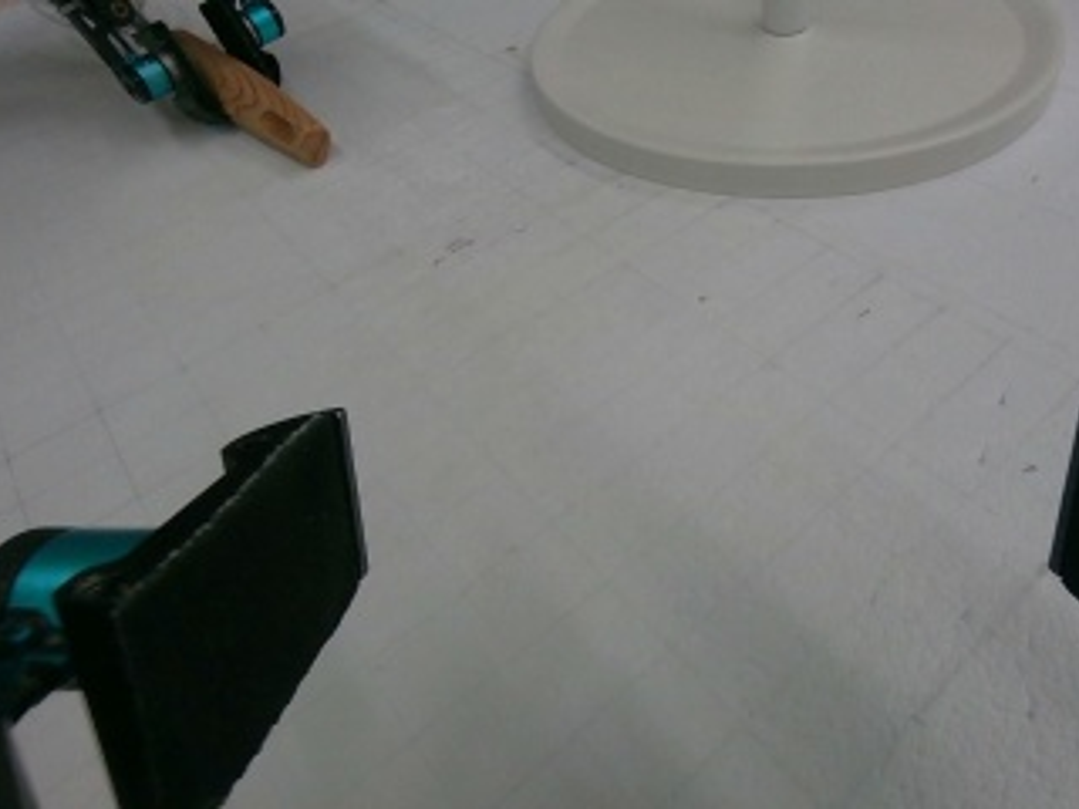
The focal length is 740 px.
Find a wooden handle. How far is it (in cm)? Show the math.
Pixel: (261, 109)
Endpoints: (232, 120), (262, 76)
Size in pixels = sqrt((262 - 232)^2 + (120 - 76)^2) = 53 px
Physical size ≈ 2.1 cm
Depth = focal length * physical size / size in pixels = 740 * 2.1 / 53 = 29.3 cm
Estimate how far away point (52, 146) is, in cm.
31.7
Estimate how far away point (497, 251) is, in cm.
23.4
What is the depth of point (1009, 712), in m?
0.128
